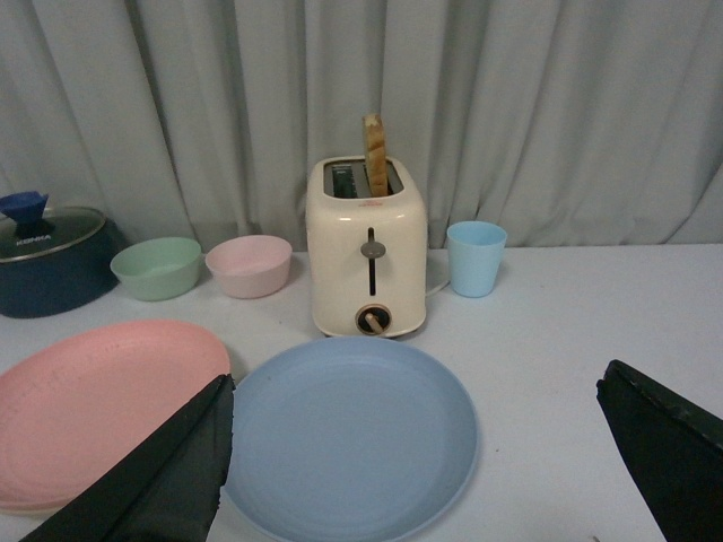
The blue plate at (357,434) right of the gripper? no
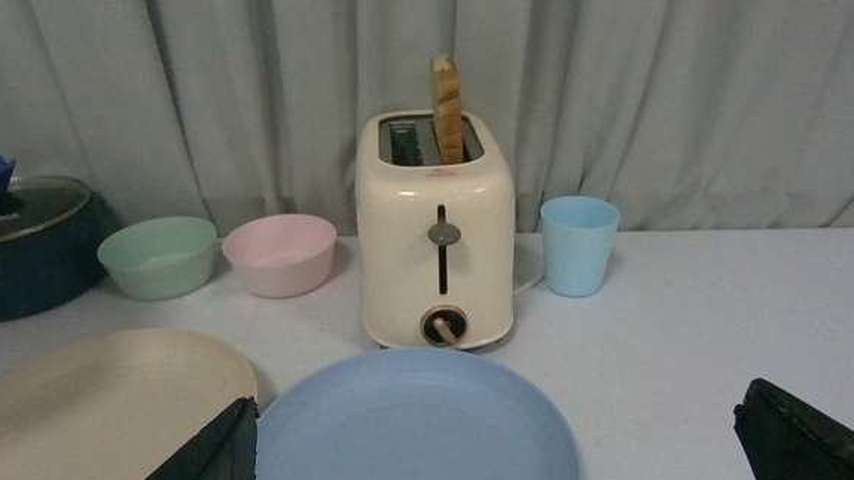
The blue plate at (420,470) right of the gripper? no
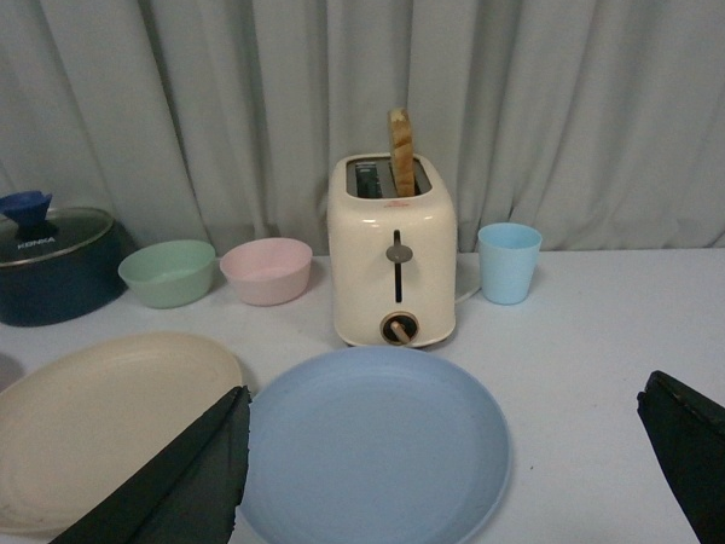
The blue plate at (380,445) right of the gripper? no
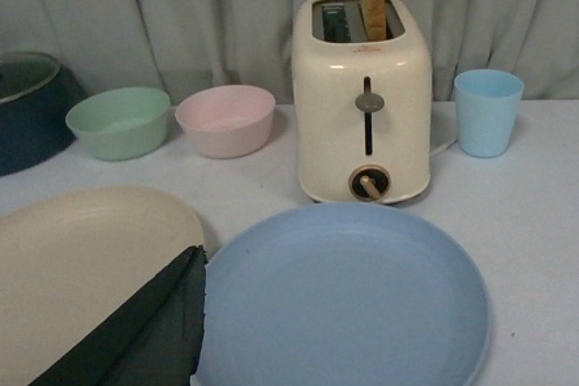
The blue plate at (348,309) right of the gripper? no
